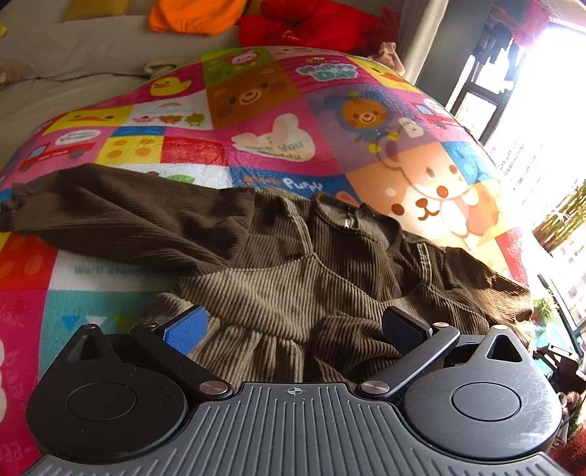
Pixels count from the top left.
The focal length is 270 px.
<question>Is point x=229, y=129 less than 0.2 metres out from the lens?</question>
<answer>no</answer>
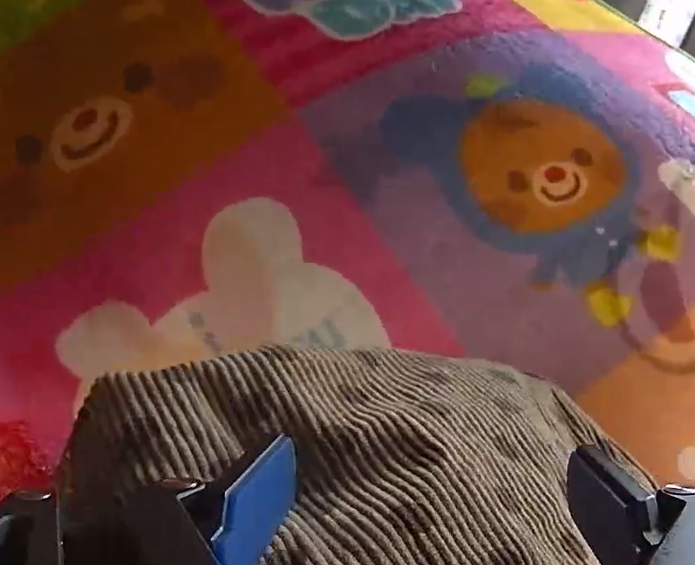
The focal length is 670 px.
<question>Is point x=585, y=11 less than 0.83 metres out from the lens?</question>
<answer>yes</answer>
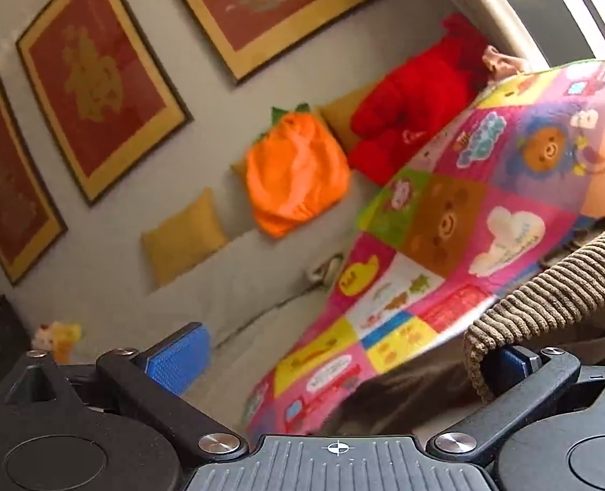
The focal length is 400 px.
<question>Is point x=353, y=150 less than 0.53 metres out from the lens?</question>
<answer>no</answer>
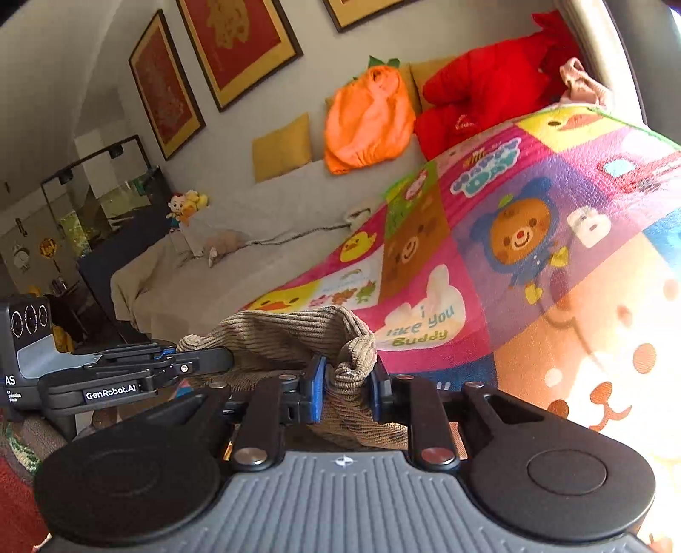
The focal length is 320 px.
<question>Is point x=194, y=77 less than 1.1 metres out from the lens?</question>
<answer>no</answer>
